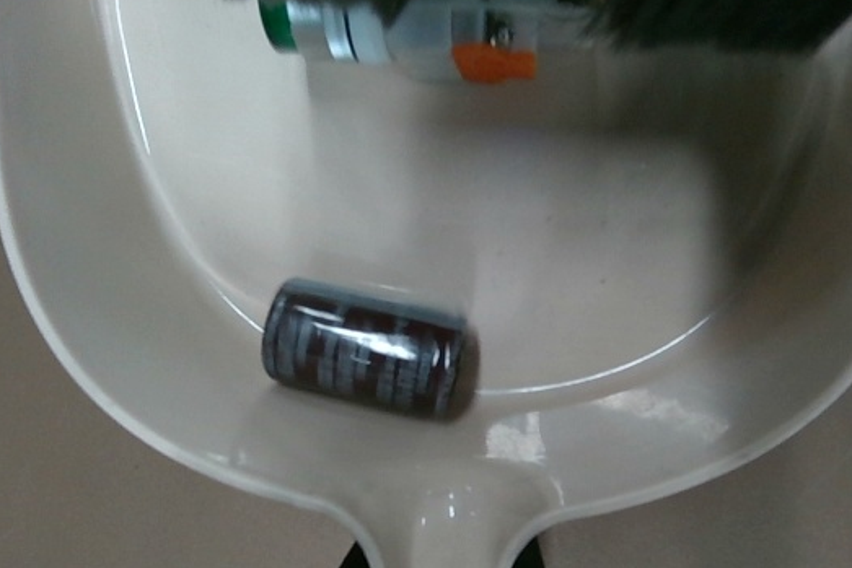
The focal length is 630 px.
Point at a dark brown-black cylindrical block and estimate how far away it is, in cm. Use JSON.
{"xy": [370, 349], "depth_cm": 18.6}
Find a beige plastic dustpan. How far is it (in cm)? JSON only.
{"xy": [171, 275], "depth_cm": 19.2}
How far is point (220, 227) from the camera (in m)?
0.201
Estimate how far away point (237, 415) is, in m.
0.168
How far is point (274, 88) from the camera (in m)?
0.195
